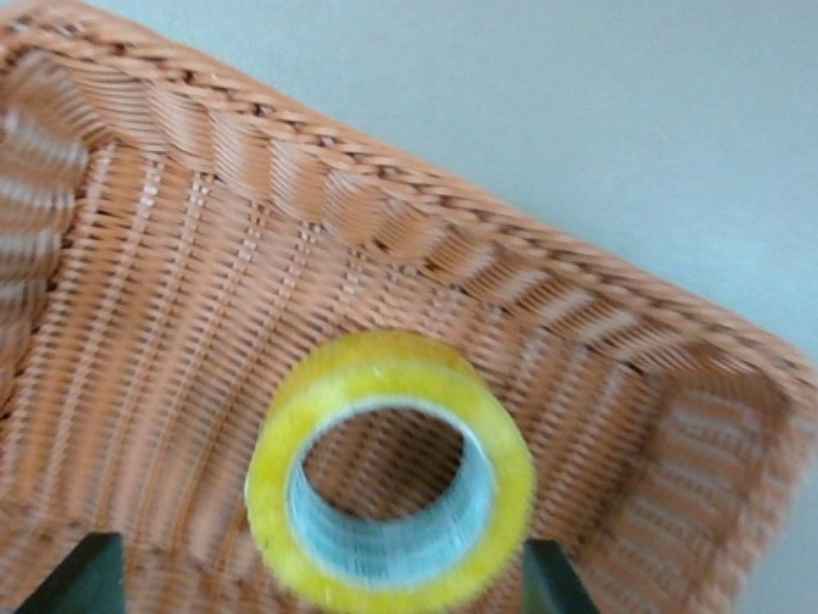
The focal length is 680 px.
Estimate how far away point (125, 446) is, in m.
0.307
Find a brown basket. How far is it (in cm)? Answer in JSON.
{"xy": [137, 232], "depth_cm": 28.6}
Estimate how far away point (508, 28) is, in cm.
28.7
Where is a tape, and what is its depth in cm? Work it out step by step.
Location: (409, 567)
Endpoints: (260, 438), (526, 522)
Span in pixels = √((526 − 260)² + (522 − 438)²) = 279 px
True span ≈ 11.0 cm
Distance from the camera = focal length × true span ÷ span in pixels = 680 × 11.0 ÷ 279 = 26.8 cm
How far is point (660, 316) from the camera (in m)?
0.254
